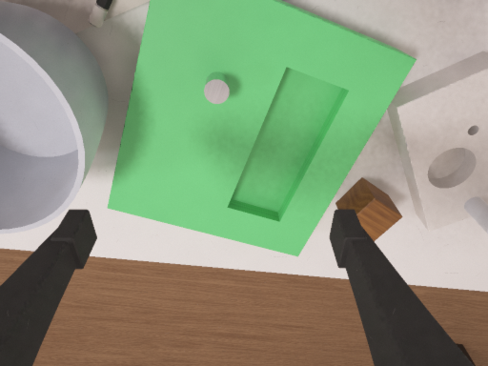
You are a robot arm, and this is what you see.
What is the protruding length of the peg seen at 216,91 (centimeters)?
1.6 cm
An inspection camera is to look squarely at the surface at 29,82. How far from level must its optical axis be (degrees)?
90°
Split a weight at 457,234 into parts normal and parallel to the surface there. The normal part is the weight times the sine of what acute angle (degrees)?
90°
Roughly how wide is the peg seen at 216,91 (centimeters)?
1.5 cm
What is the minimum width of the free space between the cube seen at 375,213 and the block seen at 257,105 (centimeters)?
2.1 cm
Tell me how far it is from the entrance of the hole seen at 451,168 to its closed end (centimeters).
1.5 cm
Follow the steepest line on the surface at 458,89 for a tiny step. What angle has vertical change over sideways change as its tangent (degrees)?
0°
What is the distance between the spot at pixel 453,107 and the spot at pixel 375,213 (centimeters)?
9.2 cm
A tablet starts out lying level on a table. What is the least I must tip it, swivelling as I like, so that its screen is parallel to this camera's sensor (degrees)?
32°
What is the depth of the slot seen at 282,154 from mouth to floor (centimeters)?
1.3 cm
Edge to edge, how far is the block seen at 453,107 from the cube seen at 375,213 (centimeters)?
1.8 cm
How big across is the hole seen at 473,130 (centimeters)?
0.8 cm
